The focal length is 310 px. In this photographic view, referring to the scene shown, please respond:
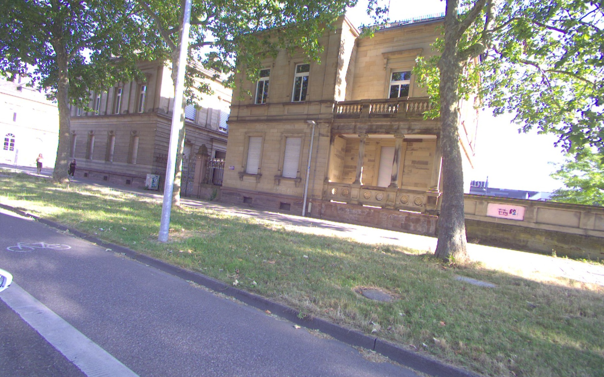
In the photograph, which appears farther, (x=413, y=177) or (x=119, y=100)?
(x=119, y=100)

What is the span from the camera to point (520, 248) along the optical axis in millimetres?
11012

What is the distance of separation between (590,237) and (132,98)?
28.5 metres

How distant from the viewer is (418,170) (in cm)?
1463

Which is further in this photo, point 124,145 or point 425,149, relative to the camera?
point 124,145

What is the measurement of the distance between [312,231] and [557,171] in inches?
586

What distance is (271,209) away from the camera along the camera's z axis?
16579mm

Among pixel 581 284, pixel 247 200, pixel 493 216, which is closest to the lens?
pixel 581 284

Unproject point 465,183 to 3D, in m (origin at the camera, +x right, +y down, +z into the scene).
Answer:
(3.73, -0.30, 7.15)

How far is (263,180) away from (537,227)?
12.2 meters

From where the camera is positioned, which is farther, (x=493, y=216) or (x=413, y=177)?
(x=413, y=177)

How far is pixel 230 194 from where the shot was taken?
1826 cm

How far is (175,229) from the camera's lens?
25.8 feet

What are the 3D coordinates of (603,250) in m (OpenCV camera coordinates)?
(9.57, 1.65, 9.89)

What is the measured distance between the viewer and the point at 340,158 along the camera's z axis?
53.6ft

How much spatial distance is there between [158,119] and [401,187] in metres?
17.7

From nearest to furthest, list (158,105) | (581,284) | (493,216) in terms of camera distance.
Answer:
(581,284)
(493,216)
(158,105)

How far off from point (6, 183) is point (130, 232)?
13.8m

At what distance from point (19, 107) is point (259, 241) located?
201 feet

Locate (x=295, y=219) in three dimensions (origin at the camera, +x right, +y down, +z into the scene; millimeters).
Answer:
(-348, 938, 13505)

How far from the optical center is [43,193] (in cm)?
1287

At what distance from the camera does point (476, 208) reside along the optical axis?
1188 cm

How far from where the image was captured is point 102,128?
26563 mm
